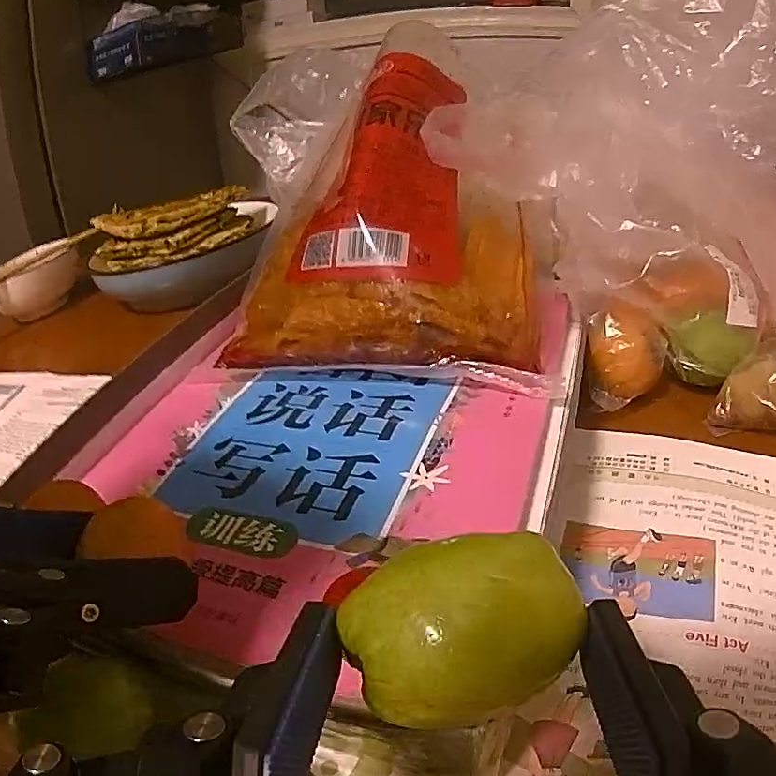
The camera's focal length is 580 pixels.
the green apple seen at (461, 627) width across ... 45 mm
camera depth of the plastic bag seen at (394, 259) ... 276 mm
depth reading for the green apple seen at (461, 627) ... 98 mm
